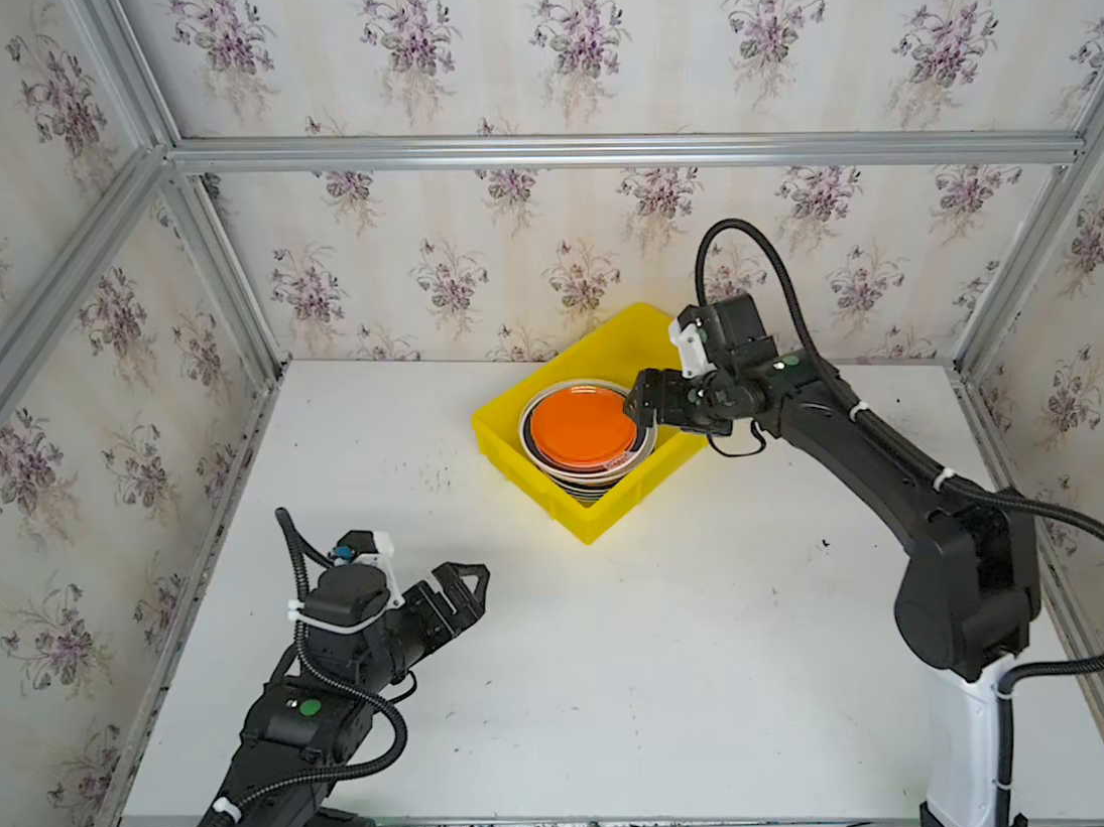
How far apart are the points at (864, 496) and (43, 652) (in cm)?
83.2
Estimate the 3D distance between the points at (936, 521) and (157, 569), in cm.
92.9
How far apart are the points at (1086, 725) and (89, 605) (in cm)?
115.4
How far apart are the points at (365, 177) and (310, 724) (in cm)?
78.8
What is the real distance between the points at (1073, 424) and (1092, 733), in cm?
42.2
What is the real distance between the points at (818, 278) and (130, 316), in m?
0.98
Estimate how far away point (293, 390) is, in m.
1.22
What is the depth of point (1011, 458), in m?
1.19
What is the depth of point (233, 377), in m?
1.17
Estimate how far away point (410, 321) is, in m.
1.22
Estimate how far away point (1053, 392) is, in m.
1.09
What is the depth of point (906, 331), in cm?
126.4
